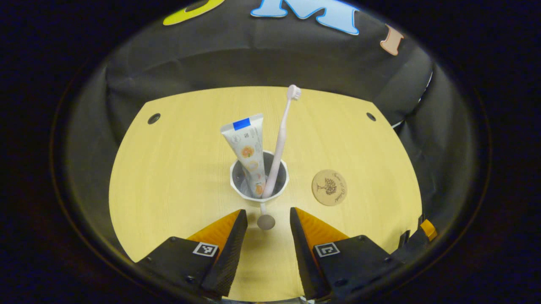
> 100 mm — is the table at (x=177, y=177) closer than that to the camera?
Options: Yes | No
No
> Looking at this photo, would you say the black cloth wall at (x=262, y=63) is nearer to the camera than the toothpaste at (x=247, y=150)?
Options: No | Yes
No
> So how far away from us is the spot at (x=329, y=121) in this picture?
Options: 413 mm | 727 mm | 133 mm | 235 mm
413 mm
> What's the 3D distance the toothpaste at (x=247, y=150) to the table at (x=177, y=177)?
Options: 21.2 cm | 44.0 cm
21.2 cm
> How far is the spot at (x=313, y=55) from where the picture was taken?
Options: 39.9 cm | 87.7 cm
39.9 cm
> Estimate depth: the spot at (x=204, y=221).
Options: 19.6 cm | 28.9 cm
19.6 cm
